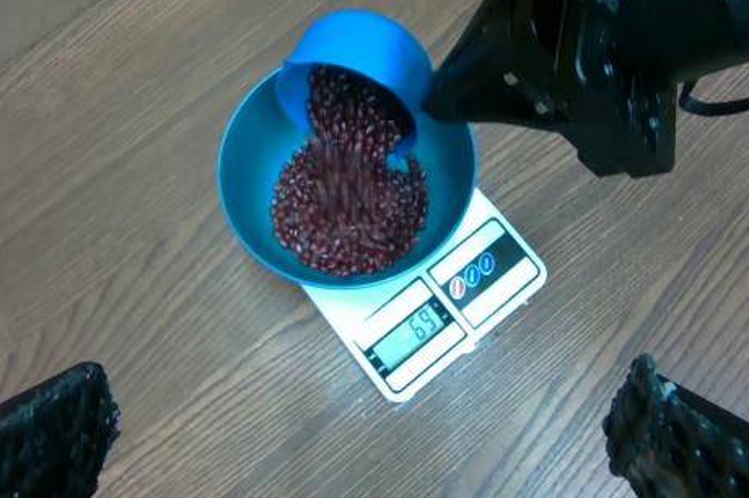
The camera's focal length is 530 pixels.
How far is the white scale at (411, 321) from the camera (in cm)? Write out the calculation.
True size ≈ 15.1 cm
Opposite edges: (349, 348), (508, 225)
Size in the image = √((508 - 349)² + (348 - 225)²) = 201 px
Depth = focal length · true size / size in the image = 530 · 15.1 / 201 = 39.8 cm
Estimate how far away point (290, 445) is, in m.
0.381
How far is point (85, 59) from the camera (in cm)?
50.2
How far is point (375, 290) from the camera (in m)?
0.393
